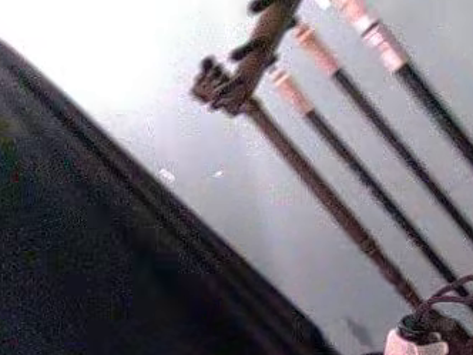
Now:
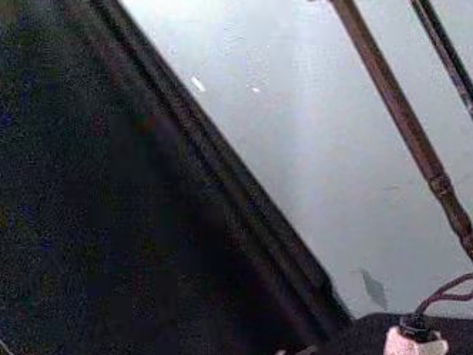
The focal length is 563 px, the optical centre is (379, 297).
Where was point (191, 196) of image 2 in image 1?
[176, 273]
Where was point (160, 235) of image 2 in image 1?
[153, 315]
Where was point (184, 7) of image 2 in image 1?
[141, 109]
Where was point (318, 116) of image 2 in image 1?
[275, 186]
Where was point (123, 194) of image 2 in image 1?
[113, 283]
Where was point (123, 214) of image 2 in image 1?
[116, 302]
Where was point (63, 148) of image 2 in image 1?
[52, 252]
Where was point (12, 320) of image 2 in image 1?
out of view
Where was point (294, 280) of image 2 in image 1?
[284, 334]
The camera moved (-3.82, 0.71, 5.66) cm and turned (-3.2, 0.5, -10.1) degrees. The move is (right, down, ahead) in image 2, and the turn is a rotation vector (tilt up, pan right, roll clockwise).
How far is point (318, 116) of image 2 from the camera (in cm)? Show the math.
Same point in image 1: (275, 186)
Lens distortion: small
Without the rotation = (275, 186) rotated by (3.2, -0.5, 10.1) degrees = (293, 136)
Parallax in x = 293 − 318 = -25 px
Pixels from centre = 293 − 379 = -86 px
Depth = (focal length × move right − pixels from centre × move ahead) / parallax = (563 × (-3.82) − (-86) × 5.66) / (-25) = (-2150.66 − (-486.76)) / (-25) = -1663.9 / (-25) = 66.6 cm
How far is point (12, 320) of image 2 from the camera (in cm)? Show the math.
Same point in image 1: out of view, so can't triangulate
Estimated depth ≈ 82.4 cm
